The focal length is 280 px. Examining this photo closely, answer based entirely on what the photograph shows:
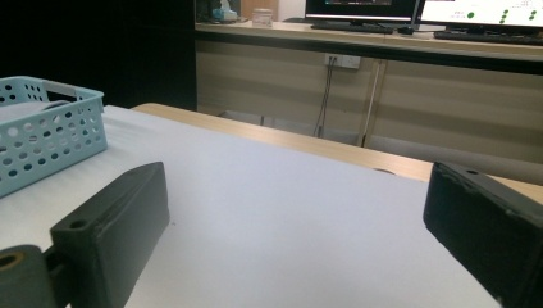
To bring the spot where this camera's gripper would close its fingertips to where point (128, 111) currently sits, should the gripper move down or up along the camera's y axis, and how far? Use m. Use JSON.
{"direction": "up", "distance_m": 0.091}

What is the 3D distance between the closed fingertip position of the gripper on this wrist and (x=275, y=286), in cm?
15.2

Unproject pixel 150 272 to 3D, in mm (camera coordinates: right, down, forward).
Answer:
(-102, 101, 235)

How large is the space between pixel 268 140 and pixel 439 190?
425 mm

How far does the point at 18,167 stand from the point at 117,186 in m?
0.345

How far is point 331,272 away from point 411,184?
0.185 meters

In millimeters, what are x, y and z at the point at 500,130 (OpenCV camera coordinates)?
(1023, -104, 1233)

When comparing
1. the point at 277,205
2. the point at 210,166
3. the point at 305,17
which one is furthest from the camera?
the point at 305,17

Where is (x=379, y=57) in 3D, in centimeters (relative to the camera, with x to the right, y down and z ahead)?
(38.2, -33.9, 97.6)

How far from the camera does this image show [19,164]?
31.7cm

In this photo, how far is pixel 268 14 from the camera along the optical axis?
4.932 feet

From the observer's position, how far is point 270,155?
1.346 ft

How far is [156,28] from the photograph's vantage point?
124.8 cm

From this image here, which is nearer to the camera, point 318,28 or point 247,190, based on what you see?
point 247,190

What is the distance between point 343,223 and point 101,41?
1279 mm

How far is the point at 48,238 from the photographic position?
26.4 centimetres

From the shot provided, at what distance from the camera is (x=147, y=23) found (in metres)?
1.244

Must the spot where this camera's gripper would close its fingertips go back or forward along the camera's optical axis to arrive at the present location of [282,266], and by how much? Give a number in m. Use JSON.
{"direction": "forward", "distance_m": 0.131}

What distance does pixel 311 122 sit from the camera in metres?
1.547

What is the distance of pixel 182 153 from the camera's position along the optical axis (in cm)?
41.2

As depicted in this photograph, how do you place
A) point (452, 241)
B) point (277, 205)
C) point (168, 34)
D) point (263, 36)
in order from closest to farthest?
point (452, 241)
point (277, 205)
point (263, 36)
point (168, 34)

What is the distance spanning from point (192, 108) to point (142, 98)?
0.274 m

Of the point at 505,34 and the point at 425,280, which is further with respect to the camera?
the point at 505,34

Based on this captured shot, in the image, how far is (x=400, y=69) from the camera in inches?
50.65

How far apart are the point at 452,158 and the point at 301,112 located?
95.5cm

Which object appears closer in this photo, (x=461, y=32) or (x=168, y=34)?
(x=168, y=34)

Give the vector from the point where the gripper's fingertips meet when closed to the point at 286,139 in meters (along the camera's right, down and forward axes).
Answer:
(0.019, -0.033, 0.397)
